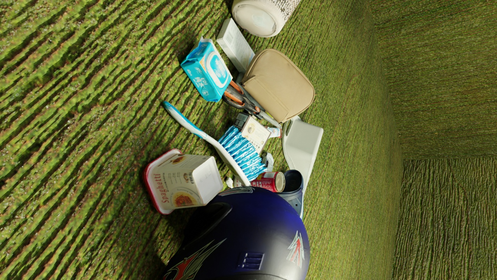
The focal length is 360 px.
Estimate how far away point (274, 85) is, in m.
0.950
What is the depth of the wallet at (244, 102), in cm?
101.8
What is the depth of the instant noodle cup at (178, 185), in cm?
72.2
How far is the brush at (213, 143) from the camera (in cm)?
84.6
